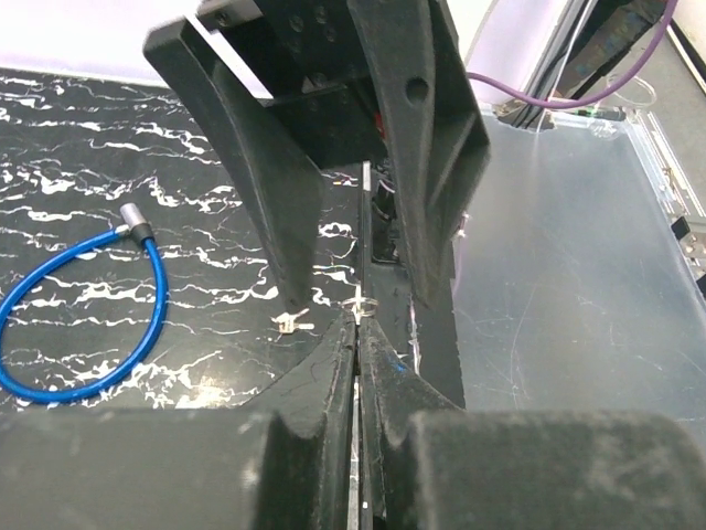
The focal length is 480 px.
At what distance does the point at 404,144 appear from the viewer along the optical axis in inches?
6.43

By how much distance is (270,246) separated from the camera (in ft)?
0.66

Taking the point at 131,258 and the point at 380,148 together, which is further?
the point at 131,258

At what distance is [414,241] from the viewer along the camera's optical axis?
0.17 meters

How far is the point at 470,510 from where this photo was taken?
29 mm

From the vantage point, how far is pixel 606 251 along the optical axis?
710mm

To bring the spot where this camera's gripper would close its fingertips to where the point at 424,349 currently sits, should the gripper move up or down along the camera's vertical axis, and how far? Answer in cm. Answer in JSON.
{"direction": "down", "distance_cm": 8.3}

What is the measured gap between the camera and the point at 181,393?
1.668ft

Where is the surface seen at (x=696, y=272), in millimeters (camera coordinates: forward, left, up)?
(707, -523, -11)

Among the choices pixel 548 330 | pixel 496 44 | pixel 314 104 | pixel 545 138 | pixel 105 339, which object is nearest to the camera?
pixel 314 104

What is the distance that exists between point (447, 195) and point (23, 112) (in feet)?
2.52

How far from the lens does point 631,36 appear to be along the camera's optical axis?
131.2 cm

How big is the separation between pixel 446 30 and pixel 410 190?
5.4 centimetres

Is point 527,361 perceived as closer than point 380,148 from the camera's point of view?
No

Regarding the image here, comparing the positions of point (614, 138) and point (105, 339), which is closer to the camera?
point (105, 339)

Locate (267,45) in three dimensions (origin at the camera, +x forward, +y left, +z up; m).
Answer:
(0.194, 0.035, 0.089)

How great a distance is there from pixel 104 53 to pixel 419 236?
841 millimetres

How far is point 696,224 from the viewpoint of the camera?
0.73m

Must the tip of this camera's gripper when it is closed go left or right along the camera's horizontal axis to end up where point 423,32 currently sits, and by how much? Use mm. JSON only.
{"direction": "right", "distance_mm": 21}

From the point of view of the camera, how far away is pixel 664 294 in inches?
26.68

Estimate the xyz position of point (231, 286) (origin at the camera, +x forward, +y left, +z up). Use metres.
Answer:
(0.592, 0.150, -0.027)

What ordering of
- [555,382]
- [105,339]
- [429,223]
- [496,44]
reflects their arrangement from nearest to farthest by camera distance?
1. [429,223]
2. [105,339]
3. [555,382]
4. [496,44]

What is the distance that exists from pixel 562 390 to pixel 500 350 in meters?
0.09

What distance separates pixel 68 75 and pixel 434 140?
807 millimetres

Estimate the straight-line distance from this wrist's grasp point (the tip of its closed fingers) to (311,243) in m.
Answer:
0.08

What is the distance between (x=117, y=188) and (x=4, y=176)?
0.15 meters

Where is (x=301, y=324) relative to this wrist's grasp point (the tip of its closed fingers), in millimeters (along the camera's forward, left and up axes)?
(425, 62, -52)
